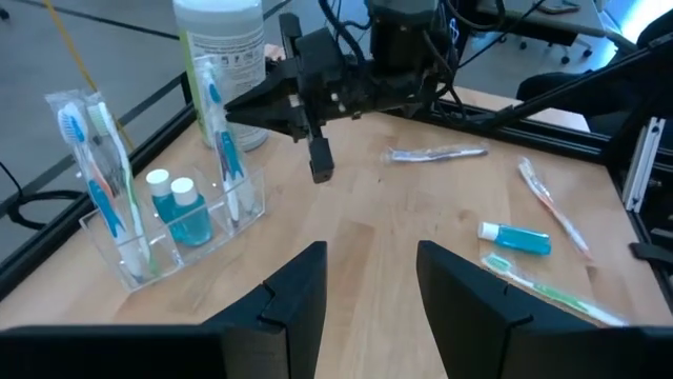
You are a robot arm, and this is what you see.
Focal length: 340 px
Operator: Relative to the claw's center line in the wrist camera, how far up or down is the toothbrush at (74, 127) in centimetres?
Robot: 0.8 up
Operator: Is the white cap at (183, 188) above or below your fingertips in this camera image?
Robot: above
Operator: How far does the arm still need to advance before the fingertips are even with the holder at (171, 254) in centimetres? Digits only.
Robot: 22.7
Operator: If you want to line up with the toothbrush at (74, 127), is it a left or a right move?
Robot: left
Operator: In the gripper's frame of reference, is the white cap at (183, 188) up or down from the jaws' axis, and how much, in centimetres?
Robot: 5.9 down
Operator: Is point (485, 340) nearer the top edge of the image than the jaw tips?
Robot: no
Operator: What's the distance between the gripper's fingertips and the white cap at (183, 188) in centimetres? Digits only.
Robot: 29.2
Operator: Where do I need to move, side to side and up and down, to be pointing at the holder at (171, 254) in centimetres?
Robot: 19.3 to the left, then 13.3 down
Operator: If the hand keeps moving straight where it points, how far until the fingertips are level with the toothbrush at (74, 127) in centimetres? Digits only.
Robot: 20.0
